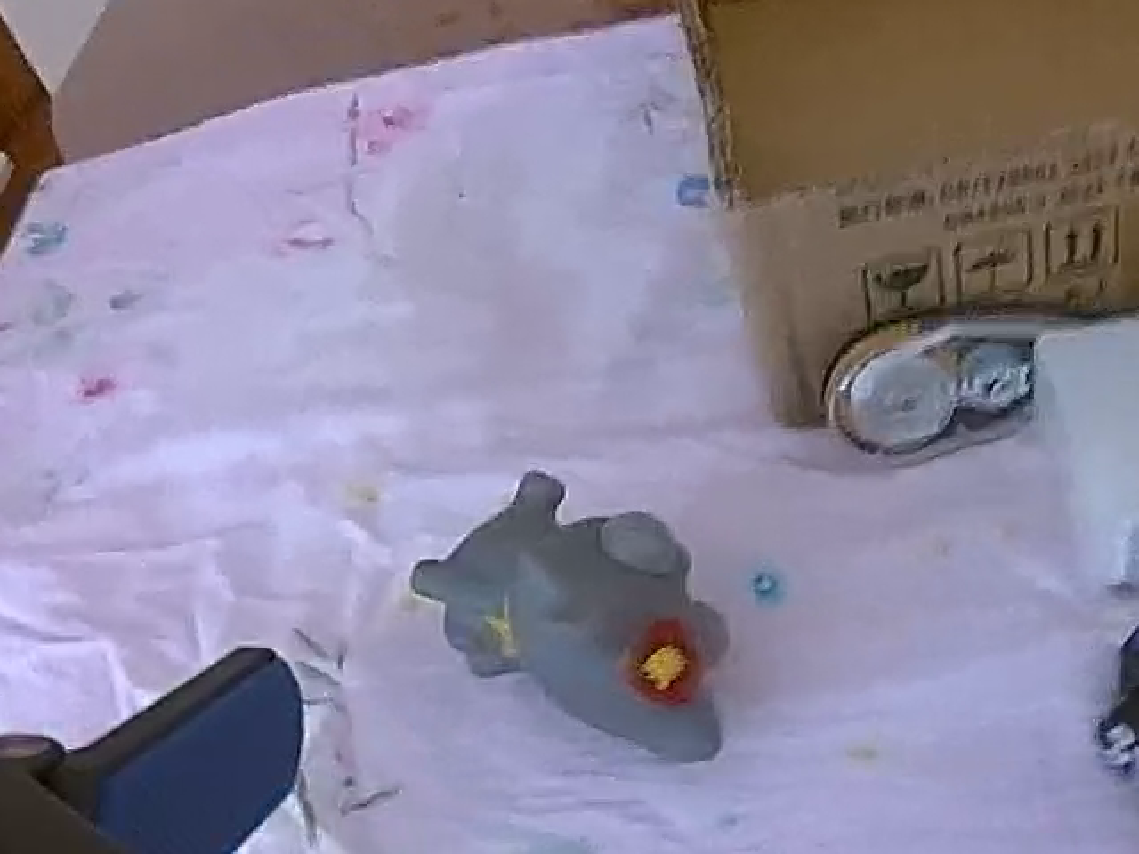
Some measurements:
<question>From the viewpoint of someone looking out from the camera, is the open cardboard box near <1127, 152> on their left or right?</question>
<answer>right</answer>
<question>In a photo editor, should I drag the round metal tape measure right or left to bring it horizontally closer to the grey toy?</question>
<answer>left</answer>
<question>Which way does the round metal tape measure slide in the picture if it's pulled away from the grey toy, left or right?</question>
<answer>right</answer>
